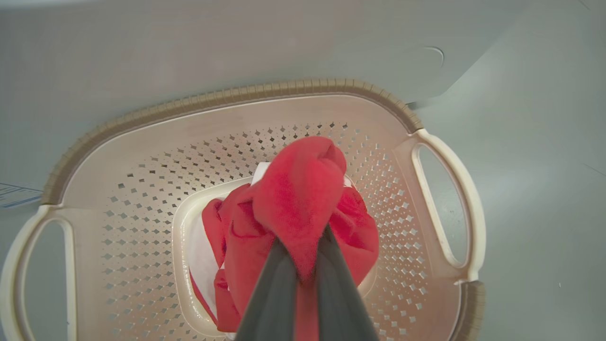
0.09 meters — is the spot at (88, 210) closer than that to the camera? No
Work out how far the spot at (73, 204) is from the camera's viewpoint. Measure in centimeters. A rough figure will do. 16 centimeters
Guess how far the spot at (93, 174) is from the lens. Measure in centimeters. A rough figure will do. 17 centimeters
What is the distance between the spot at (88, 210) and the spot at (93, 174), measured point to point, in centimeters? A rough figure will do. 3 centimeters
